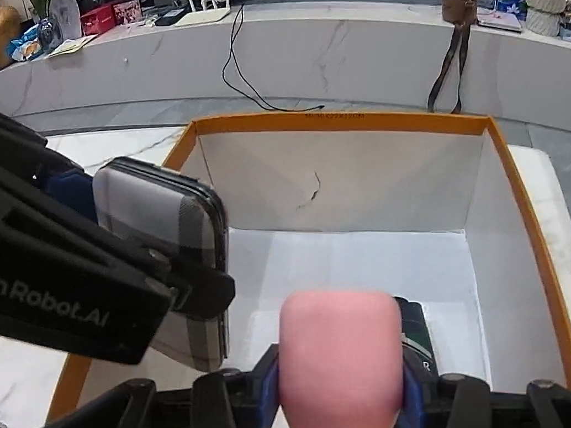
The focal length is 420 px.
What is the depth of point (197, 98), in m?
1.45
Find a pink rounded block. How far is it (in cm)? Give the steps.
Location: (338, 341)
Endpoints: (279, 375), (402, 375)
Apparent size = 402 − 279 = 123 px
Real size ≈ 3.6 cm
Depth = focal length × real size ÷ apparent size = 420 × 3.6 ÷ 123 = 12.3 cm
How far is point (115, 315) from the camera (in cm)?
8.1
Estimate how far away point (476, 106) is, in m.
1.24
